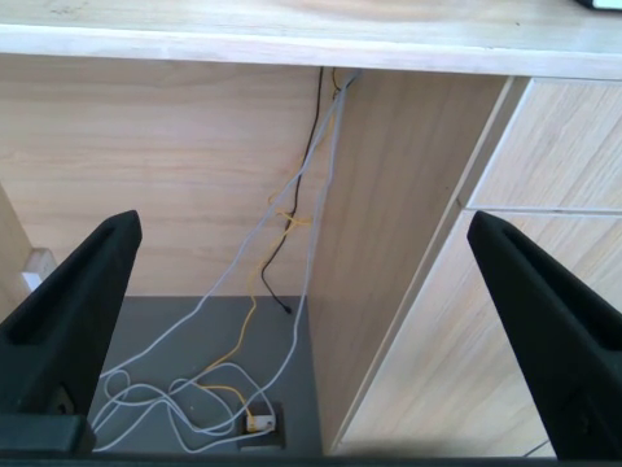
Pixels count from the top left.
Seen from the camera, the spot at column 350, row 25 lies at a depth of 28.6 cm.
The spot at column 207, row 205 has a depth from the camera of 101.3 cm.
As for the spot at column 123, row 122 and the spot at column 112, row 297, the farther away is the spot at column 123, row 122.
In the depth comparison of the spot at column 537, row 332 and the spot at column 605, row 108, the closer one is the spot at column 537, row 332.
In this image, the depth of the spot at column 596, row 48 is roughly 30.2 cm.
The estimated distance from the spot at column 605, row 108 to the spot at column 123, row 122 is 78.7 cm.
